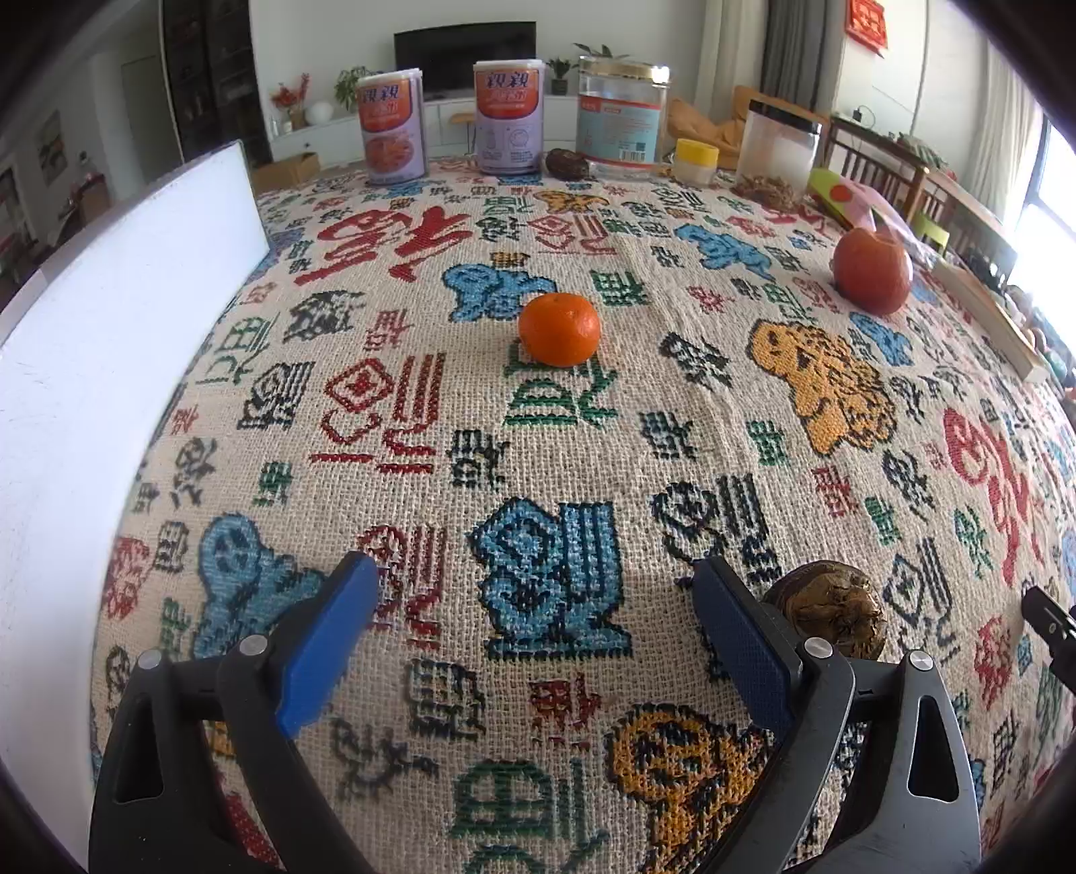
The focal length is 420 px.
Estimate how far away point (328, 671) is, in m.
0.07
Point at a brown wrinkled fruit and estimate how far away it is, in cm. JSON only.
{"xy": [565, 165], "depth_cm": 32.0}
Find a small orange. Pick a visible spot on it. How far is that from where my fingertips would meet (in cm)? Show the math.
Where the fingertips would meet: at (532, 553), depth ≈ 13.1 cm
Small orange: at (558, 326), depth ≈ 15.3 cm
Forward = object depth − fingertip depth = 15.3 − 13.1 = 2.2 cm
Right of the fingertips ≈ 1.0 cm
Down from the fingertips ≈ -8.0 cm
Straight-line distance = √(forward² + right² + down²) = √(2.2² + 1.0² + (-8.0)²) = 8.4 cm
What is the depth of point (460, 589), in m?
0.11
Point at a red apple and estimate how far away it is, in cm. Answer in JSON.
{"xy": [865, 277], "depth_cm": 20.1}
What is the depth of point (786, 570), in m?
0.11
